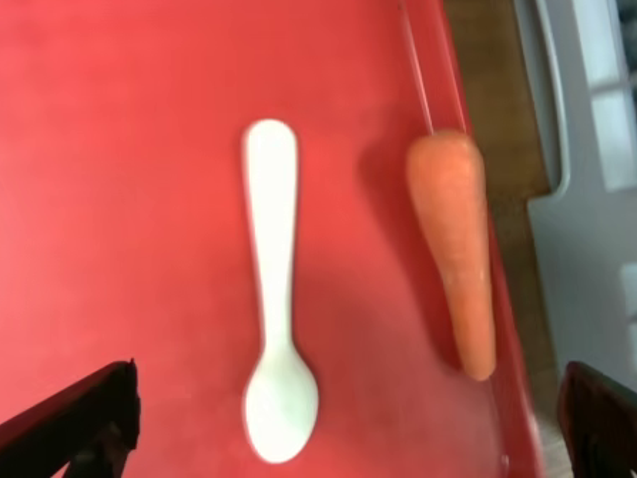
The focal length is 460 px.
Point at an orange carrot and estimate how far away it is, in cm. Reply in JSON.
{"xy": [445, 170], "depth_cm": 21.3}
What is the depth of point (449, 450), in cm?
25.2
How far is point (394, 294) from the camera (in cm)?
24.0
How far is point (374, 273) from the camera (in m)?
0.236
